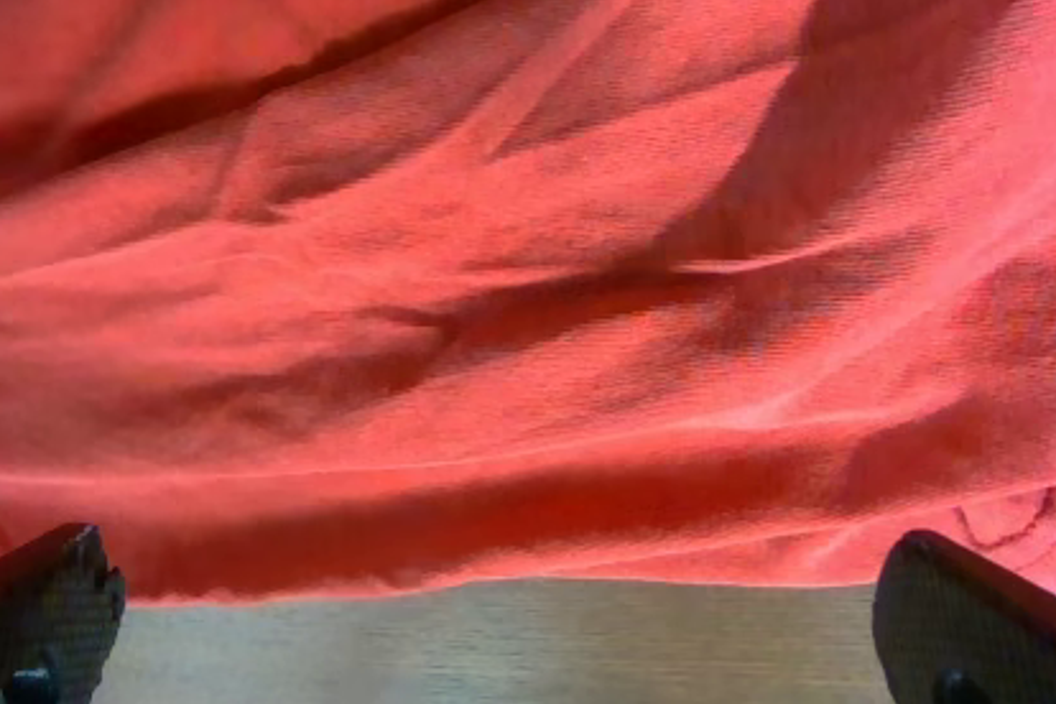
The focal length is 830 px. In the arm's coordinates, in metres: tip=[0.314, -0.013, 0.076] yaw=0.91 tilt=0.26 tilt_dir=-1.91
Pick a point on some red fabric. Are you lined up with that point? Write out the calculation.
Red fabric: pixel (381, 202)
Going straight down, the gripper lands at: (602, 238)
Gap right in the picture: about -0.044 m
Gap up in the picture: about 0.005 m
Picture right, in the arm's axes = (cos(yaw), sin(yaw)) = (cos(0.91), sin(0.91)) = (0.614, 0.790)
Picture up, in the arm's axes = (-sin(yaw), cos(yaw)) = (-0.790, 0.614)
Move = gap right * picture right + gap up * picture up = -0.044 * (0.614, 0.790) + 0.005 * (-0.790, 0.614) = (-0.031, -0.032) m
Target = tip + move = (0.314, -0.013) + (-0.031, -0.032) = (0.283, -0.045) m
Distance to move = sqrt((-0.031)^2 + (-0.032)^2) = 0.045 m
Lined up (within 0.02 m)? 0.045 >= 0.02, so no
